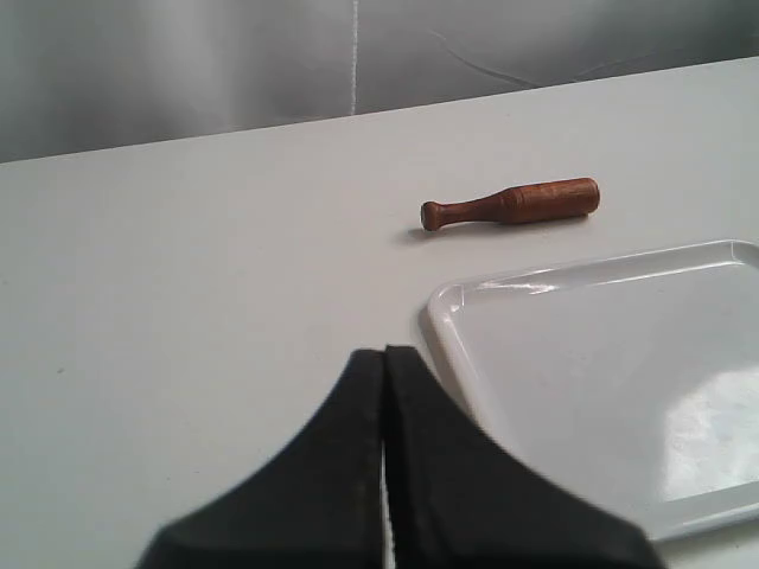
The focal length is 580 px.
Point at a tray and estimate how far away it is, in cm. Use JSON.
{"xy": [617, 356], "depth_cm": 34.5}
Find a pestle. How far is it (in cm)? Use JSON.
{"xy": [512, 203], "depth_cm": 42.5}
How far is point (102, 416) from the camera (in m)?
0.38
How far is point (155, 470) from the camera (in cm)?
34.9
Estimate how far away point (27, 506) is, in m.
0.36
